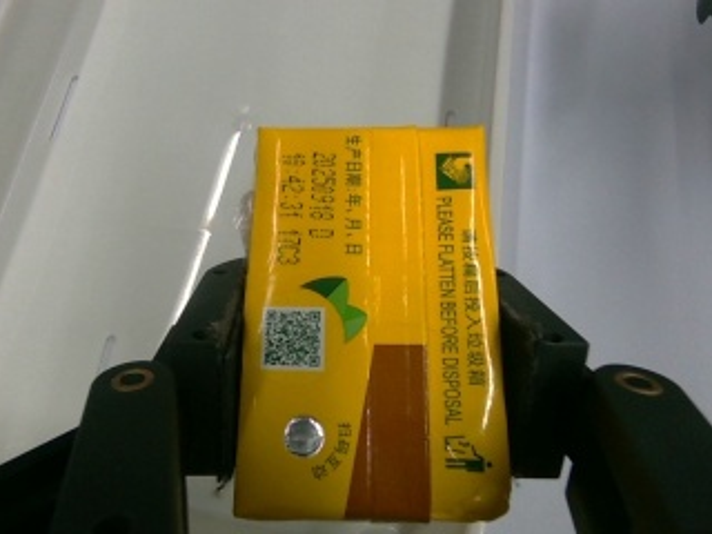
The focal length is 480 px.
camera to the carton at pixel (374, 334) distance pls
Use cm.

7.0 cm.

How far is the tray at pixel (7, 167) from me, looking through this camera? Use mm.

195 mm.

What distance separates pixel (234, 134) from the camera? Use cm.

20.7 cm.

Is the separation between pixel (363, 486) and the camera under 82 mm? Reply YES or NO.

YES.

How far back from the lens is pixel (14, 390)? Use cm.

17.5 cm.

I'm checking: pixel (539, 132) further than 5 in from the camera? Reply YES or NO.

YES.

